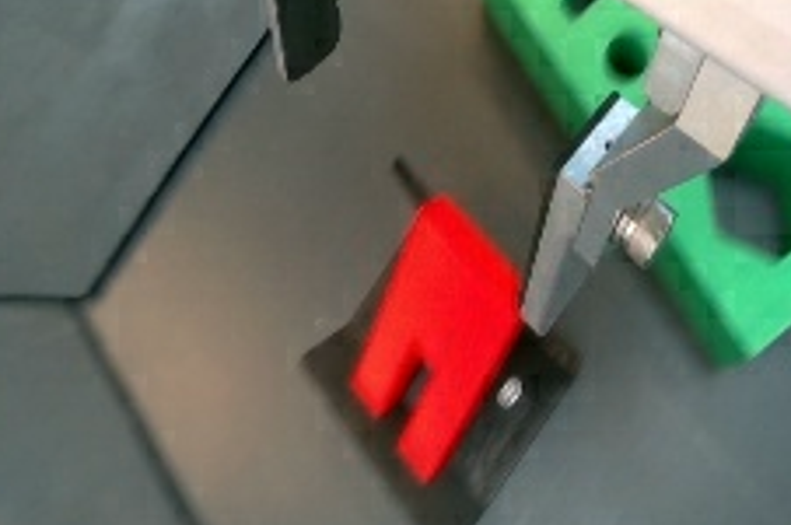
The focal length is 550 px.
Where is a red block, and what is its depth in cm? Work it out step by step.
Location: (449, 306)
Edges: (380, 313), (499, 373)
Size in pixels = √((499 − 380)² + (373 − 313)²) = 133 px
True size ≈ 6.9 cm
Depth = focal length × true size ÷ size in pixels = 550 × 6.9 ÷ 133 = 28.5 cm
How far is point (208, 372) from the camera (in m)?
0.38
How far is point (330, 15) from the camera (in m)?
0.16
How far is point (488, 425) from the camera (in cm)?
31.8
